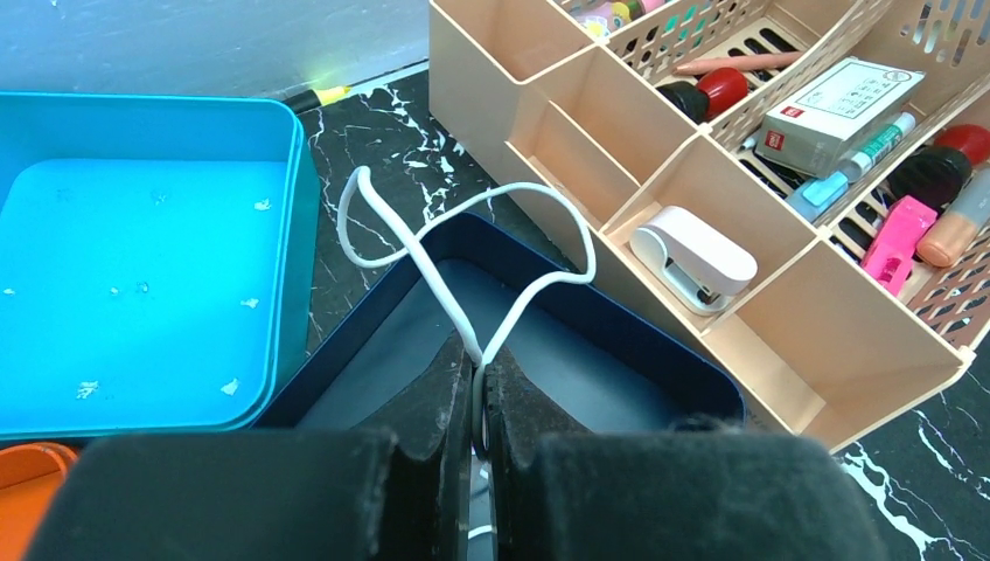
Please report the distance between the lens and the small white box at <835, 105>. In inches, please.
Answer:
Roughly 14 inches
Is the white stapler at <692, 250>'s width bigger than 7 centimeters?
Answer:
Nope
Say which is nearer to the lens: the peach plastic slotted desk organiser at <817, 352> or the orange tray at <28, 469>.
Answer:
The orange tray
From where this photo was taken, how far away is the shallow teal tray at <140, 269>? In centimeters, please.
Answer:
Roughly 29 centimeters
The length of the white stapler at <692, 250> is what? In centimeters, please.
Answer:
Roughly 6 centimeters
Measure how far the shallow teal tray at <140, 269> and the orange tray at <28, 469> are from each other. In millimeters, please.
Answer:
Roughly 115 millimeters
